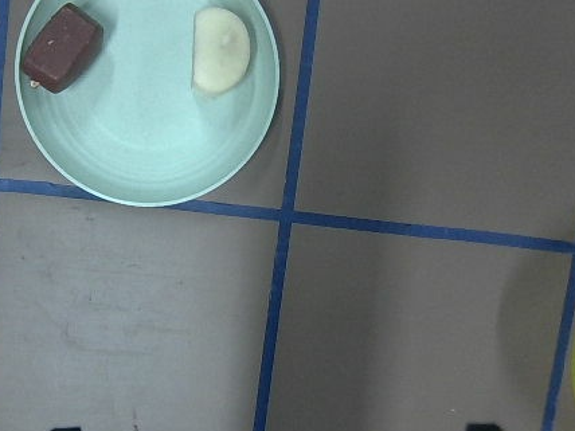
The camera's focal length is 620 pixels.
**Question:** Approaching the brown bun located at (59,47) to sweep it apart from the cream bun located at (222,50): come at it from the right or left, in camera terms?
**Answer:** Right

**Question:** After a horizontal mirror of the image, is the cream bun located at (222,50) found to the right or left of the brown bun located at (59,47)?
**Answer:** Left

